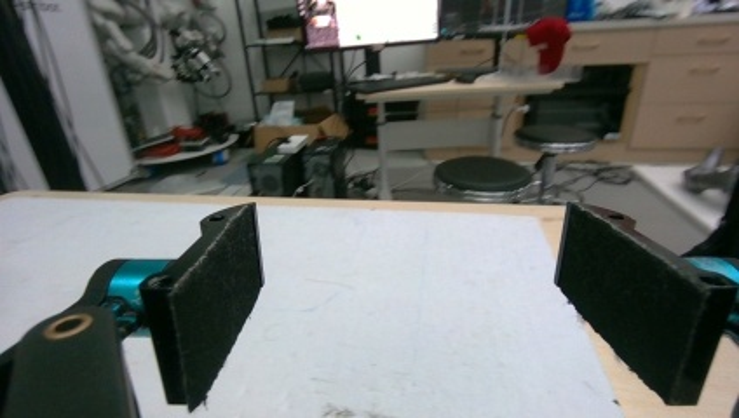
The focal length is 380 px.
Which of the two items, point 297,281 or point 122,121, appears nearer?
point 297,281

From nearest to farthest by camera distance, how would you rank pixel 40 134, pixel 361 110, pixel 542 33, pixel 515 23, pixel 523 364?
pixel 523 364
pixel 40 134
pixel 542 33
pixel 515 23
pixel 361 110

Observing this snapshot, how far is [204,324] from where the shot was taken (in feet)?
0.240

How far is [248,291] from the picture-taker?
0.305 ft

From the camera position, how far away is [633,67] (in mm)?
2293

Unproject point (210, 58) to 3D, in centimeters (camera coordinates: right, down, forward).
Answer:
(-124.0, -118.7, 294.3)

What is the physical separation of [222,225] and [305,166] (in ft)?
5.863

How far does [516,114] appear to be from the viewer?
94.13 inches

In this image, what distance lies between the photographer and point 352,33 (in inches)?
66.43

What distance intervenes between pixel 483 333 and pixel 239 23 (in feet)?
10.537

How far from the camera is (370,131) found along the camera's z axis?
296.2 centimetres

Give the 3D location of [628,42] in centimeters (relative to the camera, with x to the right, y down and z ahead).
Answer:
(152.5, -98.3, 220.3)

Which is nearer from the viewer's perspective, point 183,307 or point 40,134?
point 183,307

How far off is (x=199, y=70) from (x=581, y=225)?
10.516 ft

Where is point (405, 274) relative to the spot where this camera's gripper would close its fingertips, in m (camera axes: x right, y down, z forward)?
(0.026, 0.054, 0.255)

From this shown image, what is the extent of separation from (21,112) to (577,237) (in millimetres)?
1621

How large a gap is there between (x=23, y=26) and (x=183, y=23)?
6.613 feet

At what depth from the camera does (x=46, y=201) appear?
22.42 inches

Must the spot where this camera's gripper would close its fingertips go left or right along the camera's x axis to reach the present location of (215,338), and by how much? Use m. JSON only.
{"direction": "left", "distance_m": 0.040}

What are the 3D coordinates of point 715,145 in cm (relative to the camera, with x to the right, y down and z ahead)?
(214.1, -39.9, 231.9)

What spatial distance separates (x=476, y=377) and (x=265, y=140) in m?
2.530

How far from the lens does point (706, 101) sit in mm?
2239

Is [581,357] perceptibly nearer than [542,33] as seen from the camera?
Yes

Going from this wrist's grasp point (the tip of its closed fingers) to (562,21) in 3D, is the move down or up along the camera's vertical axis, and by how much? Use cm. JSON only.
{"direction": "up", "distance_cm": 69.4}

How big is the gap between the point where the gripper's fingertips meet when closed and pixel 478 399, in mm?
181

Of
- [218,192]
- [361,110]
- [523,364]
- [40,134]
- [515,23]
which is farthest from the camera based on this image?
[361,110]

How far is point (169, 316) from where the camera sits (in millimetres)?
63
